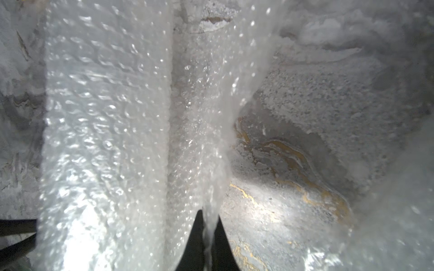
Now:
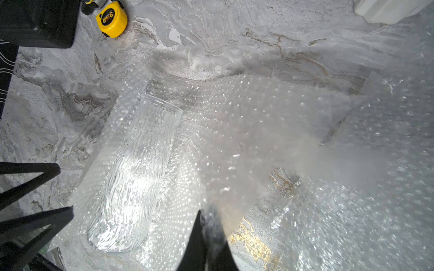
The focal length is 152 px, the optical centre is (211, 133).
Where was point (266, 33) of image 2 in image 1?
out of view
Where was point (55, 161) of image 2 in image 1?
[17, 183]
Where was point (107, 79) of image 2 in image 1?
[38, 66]
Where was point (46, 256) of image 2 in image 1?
out of view
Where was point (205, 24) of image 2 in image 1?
out of view
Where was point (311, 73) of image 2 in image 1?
out of view
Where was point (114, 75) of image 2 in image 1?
[43, 58]
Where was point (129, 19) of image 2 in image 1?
out of view
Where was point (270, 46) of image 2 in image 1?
out of view
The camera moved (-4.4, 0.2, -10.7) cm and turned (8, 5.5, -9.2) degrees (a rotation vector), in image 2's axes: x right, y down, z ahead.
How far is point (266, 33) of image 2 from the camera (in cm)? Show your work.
In image 1: out of view, so can't triangulate
Estimated depth ≈ 24.4 cm
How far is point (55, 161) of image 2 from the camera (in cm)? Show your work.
In image 1: (17, 183)
Lens distortion: small
With the camera's turn undone = (17, 183) rotated by (-8, -5.5, 9.2) degrees = (-47, 177)
Disparity in x = -47 - 55 = -102 px
Pixels from centre = -47 - 211 = -258 px
Depth = (focal length · move right - pixels from centre · move ahead) / disparity = (152 · (-4.4) - (-258) · (-10.7)) / (-102) = (-668.8 - 2760.6) / (-102) = -3429.4 / (-102) = 33.6 cm
